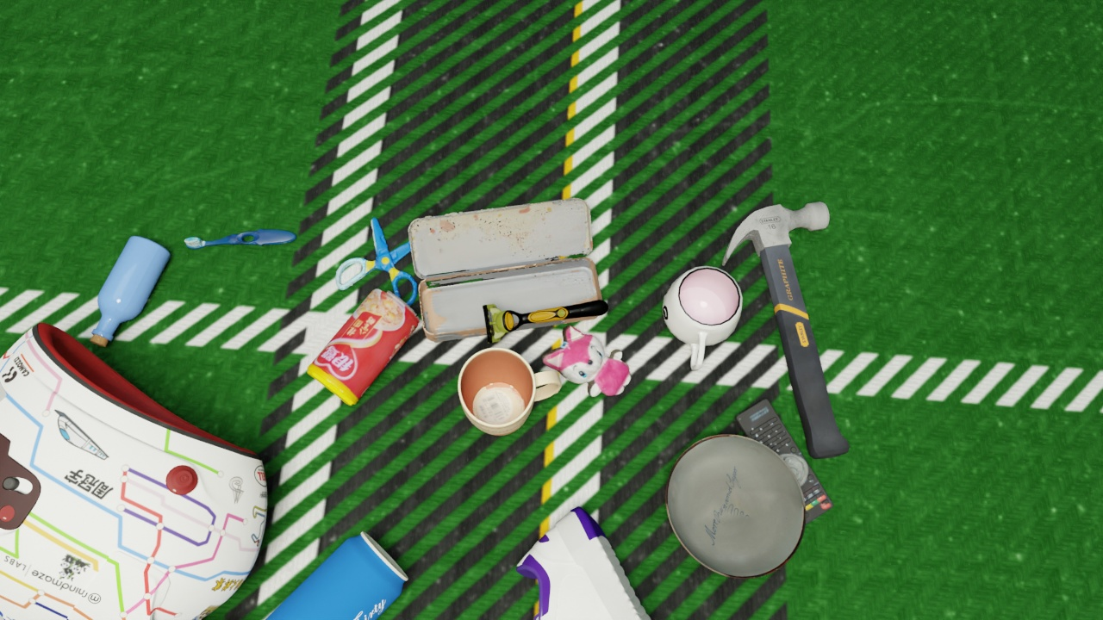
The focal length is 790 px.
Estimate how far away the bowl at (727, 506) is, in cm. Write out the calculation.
Opposite edges: (735, 434), (735, 577)
Real size across the view ≈ 15.5 cm
Apparent size = 577 − 434 = 143 px
Depth = focal length × real size / apparent size = 790 × 15.5 / 143 = 85.6 cm
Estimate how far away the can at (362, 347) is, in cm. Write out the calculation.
Opposite edges: (403, 300), (328, 389)
Real size across the view ≈ 13.2 cm
Apparent size = √((403 − 328)² + (389 − 300)²) = 116 px
Depth = focal length × real size / apparent size = 790 × 13.2 / 116 = 89.9 cm
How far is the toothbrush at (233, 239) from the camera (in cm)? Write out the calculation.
Opposite edges: (184, 241), (296, 236)
Real size across the view ≈ 13.6 cm
Apparent size = √((296 − 184)² + (241 − 236)²) = 112 px
Depth = focal length × real size / apparent size = 790 × 13.6 / 112 = 95.9 cm
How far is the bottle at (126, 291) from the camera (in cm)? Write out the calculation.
Opposite edges: (153, 241), (97, 344)
Real size across the view ≈ 13.7 cm
Apparent size = √((153 − 97)² + (344 − 241)²) = 117 px
Depth = focal length × real size / apparent size = 790 × 13.7 / 117 = 92.5 cm
